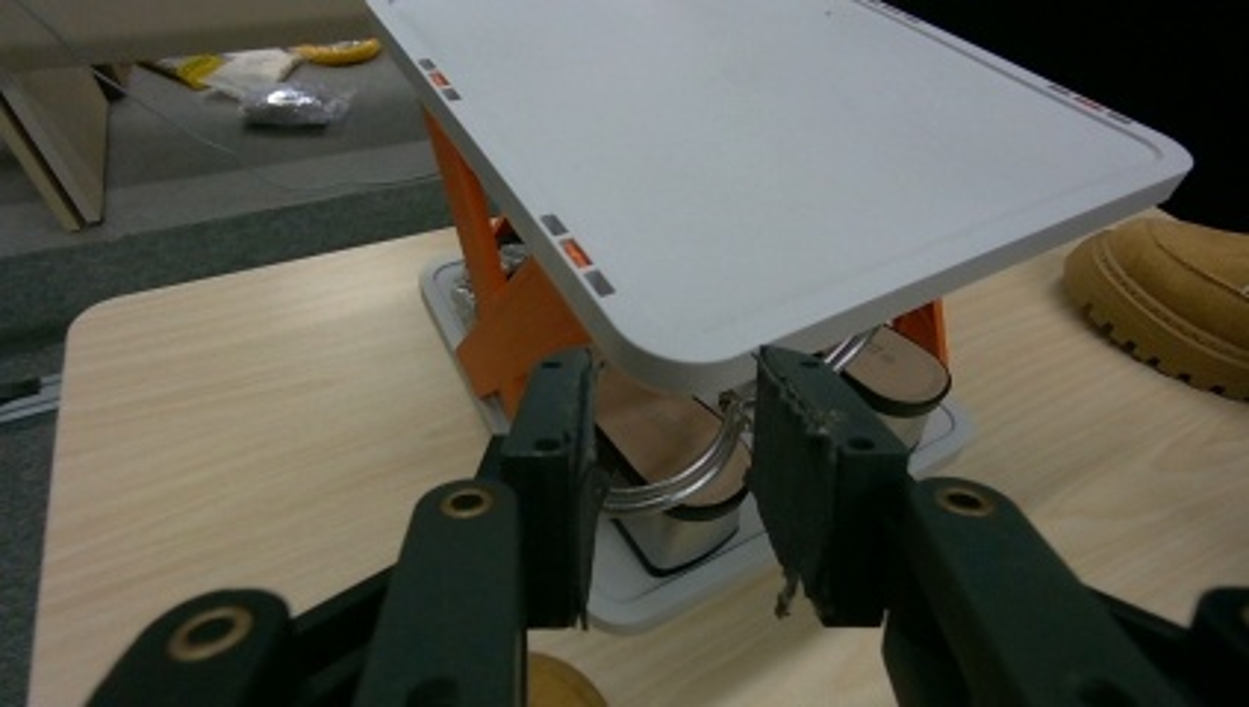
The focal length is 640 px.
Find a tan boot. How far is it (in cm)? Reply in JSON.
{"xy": [1156, 278], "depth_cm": 39.7}
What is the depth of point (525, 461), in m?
0.075
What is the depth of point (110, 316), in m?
0.364
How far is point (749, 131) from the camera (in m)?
0.226
